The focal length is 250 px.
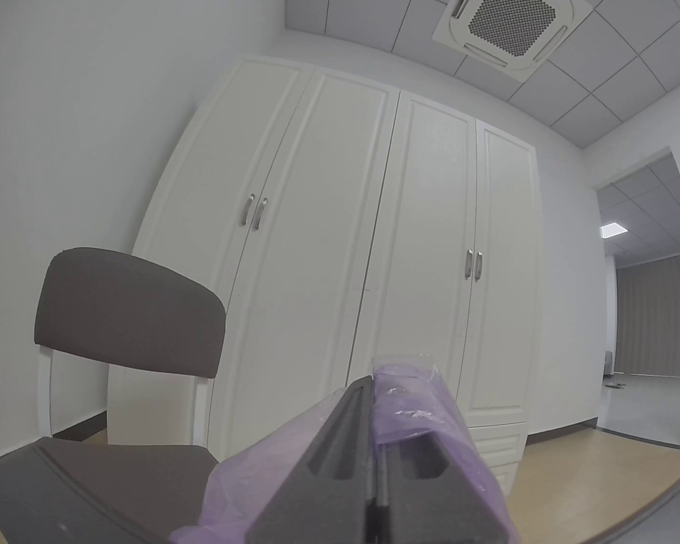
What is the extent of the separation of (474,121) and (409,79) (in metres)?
1.09

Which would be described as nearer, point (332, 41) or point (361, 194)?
point (361, 194)

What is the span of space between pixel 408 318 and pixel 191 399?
74.0 centimetres

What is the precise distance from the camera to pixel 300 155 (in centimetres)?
84.0

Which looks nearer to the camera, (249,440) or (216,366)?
(216,366)

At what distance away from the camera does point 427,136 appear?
91.0 centimetres

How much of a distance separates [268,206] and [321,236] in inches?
7.94

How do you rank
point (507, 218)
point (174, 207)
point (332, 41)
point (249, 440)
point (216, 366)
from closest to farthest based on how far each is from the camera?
point (216, 366), point (249, 440), point (174, 207), point (507, 218), point (332, 41)

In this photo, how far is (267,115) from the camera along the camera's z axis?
2.788 feet

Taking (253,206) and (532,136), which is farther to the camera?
(532,136)

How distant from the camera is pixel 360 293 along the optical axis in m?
0.79

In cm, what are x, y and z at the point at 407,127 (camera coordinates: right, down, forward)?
(26.7, -59.4, 90.6)

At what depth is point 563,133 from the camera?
174.6 cm

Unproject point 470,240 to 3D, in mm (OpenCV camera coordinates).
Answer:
(490, -115, 863)

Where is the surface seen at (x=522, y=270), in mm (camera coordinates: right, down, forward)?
(750, 3, 873)

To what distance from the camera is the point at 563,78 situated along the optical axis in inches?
47.22

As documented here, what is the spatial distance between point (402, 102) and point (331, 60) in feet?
3.90

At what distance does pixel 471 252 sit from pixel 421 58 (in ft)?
6.32

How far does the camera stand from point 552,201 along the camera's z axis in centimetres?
161.1

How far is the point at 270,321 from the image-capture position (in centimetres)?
75.5

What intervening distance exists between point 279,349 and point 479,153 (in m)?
1.12

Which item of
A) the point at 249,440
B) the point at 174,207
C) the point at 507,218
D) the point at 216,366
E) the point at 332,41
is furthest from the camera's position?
the point at 332,41

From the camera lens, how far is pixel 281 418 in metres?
0.71
